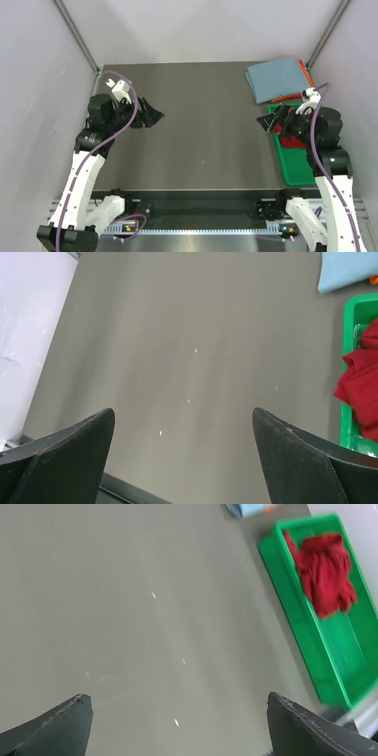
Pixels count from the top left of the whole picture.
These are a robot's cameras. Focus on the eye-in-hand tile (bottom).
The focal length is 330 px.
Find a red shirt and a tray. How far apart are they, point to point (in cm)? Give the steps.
Red shirt: pixel (328, 574), depth: about 58.6 cm
Tray: pixel (360, 671), depth: about 74.3 cm
Gap across the image: about 23.2 cm
Depth gap = 74.3 - 58.6 = 15.7 cm
Total distance = sqrt(gap across the image^2 + depth gap^2) = sqrt(23.2^2 + 15.7^2) = 28.0 cm
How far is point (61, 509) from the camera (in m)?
0.431
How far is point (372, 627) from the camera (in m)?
0.747
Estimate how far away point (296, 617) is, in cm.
62.8
